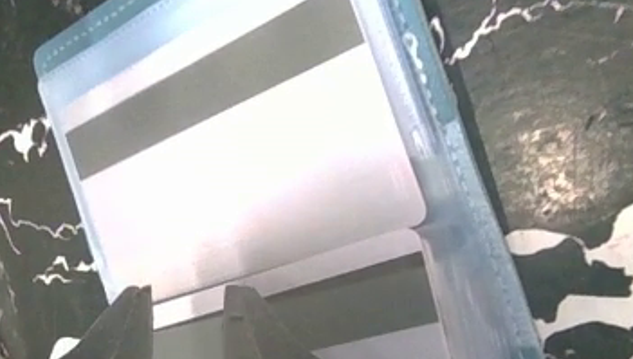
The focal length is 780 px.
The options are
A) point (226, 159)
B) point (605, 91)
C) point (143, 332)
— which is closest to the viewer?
point (143, 332)

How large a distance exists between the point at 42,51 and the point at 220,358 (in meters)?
0.096

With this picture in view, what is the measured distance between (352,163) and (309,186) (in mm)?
11

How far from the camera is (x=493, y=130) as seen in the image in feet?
0.493

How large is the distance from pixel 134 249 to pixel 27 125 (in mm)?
62

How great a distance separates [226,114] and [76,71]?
5.0cm

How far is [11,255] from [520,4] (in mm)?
161

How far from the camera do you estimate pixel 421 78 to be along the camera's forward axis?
0.150 m

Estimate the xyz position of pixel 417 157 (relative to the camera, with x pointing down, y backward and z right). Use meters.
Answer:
(-0.004, -0.148, 0.018)

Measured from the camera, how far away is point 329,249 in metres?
0.155

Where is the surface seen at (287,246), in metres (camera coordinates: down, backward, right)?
(0.014, -0.160, -0.006)

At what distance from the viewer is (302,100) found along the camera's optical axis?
0.516 feet

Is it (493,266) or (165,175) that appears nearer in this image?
(493,266)

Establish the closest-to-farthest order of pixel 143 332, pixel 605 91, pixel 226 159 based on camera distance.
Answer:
pixel 143 332, pixel 605 91, pixel 226 159

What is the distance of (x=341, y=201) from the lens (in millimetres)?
154

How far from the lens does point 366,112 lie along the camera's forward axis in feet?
0.496

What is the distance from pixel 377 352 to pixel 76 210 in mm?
103

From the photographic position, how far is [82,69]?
190 millimetres

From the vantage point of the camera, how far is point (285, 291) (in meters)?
0.159

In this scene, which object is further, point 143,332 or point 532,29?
point 532,29

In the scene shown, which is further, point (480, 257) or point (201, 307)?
point (201, 307)

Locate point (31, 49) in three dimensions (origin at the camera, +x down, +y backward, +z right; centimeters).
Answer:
(-3.7, -21.5, -8.1)

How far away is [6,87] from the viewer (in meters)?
0.223
